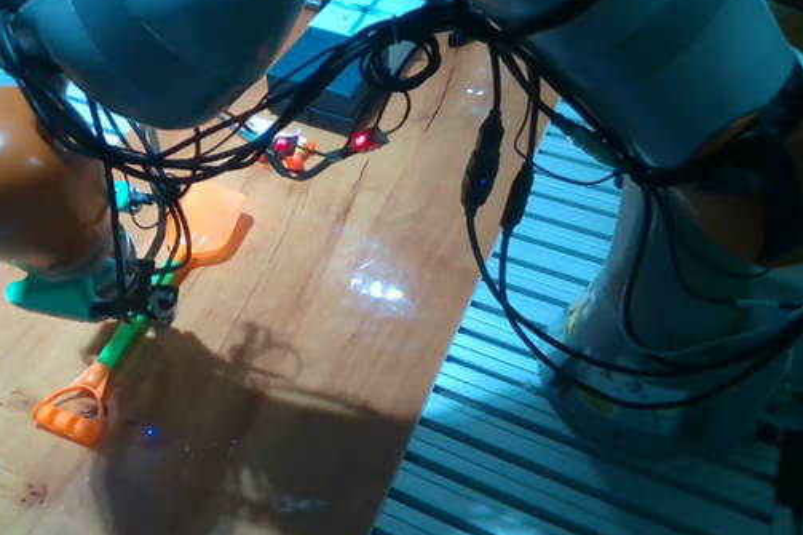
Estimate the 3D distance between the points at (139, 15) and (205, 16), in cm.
3.7
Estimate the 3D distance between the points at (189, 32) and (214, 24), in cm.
1.5
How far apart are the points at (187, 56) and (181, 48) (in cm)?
0.6
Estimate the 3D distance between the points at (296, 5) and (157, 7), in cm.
8.9
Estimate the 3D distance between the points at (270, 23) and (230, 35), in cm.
2.9
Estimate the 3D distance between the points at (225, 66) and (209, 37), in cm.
2.4
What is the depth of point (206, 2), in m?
0.408
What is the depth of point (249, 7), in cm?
42.1
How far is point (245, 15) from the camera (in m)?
0.421
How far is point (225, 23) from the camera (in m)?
0.417
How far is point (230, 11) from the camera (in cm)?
41.5
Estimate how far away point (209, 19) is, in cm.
41.3
